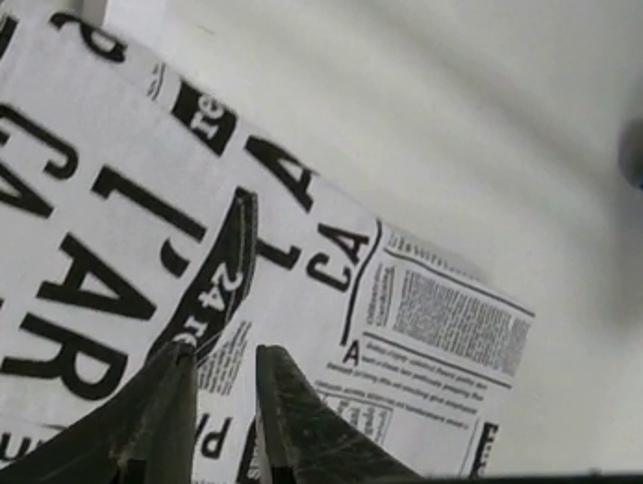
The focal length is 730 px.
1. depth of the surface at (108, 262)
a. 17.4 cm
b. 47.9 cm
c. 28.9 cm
c.
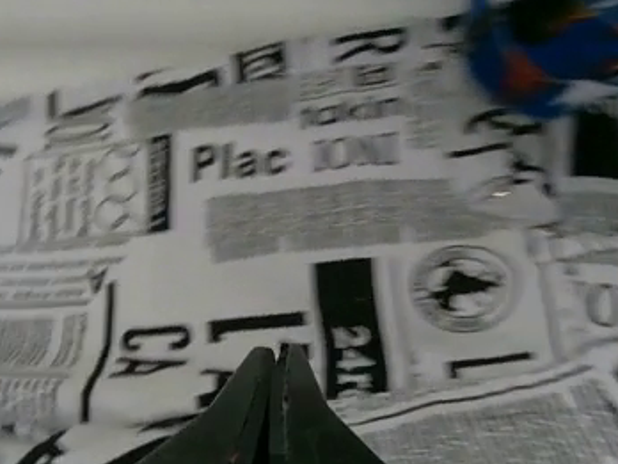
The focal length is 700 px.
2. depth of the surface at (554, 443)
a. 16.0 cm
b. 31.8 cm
b.
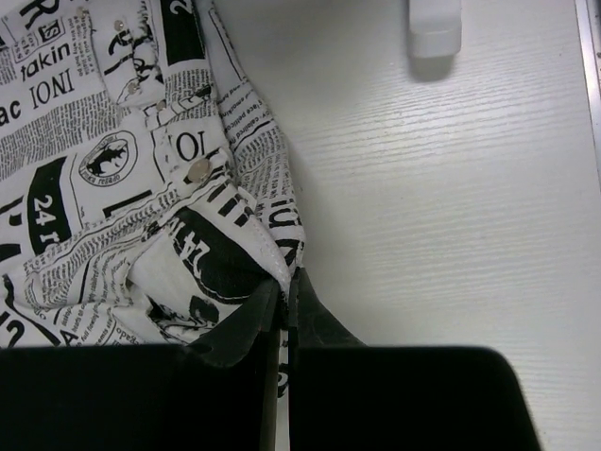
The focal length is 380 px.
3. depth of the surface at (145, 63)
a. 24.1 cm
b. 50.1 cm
a.
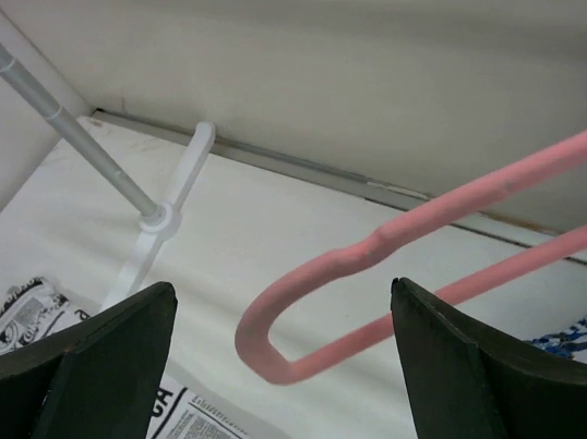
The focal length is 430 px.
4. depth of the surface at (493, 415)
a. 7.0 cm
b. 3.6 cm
a.
